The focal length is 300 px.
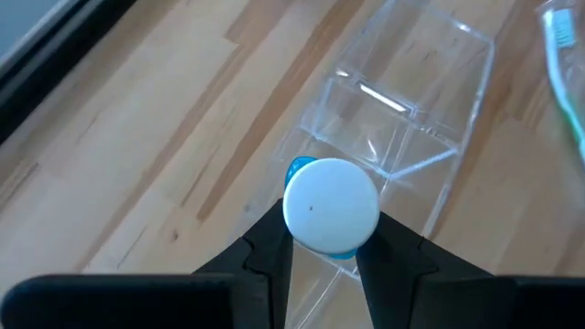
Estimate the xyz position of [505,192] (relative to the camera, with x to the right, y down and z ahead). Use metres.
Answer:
(0.139, 0.016, 0.193)

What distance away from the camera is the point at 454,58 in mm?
211

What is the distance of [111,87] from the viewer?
196 mm

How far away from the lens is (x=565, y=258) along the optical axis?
18.6 cm

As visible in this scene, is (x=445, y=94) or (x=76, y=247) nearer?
(x=76, y=247)

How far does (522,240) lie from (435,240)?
5.7cm

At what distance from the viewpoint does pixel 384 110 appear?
0.200m

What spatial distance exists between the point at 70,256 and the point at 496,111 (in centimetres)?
29.1

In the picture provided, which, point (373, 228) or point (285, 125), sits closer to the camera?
point (373, 228)

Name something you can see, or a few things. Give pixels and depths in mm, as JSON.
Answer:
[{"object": "small blue bottle", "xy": [330, 206], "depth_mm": 71}]

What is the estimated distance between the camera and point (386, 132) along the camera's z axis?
0.197m

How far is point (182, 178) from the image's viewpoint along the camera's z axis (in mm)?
187

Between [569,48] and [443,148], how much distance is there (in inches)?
5.09

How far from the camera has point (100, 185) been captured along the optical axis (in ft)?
0.603

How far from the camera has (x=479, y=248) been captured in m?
0.185

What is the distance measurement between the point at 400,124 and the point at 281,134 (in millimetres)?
80

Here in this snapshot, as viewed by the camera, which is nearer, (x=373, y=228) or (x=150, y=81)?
(x=373, y=228)

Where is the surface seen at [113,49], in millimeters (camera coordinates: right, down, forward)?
(-124, -81, 202)
